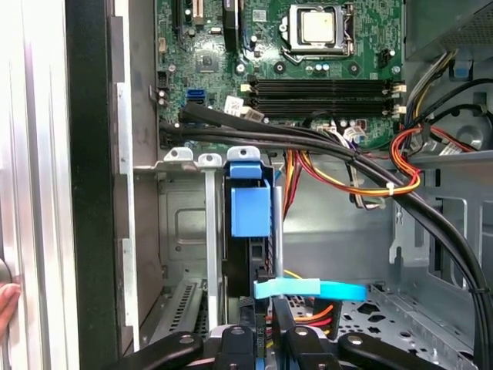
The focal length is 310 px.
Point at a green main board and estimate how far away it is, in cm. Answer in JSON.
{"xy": [377, 17], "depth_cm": 30.5}
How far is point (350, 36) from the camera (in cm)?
30.2
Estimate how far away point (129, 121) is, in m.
0.148
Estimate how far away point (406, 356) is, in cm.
9.4
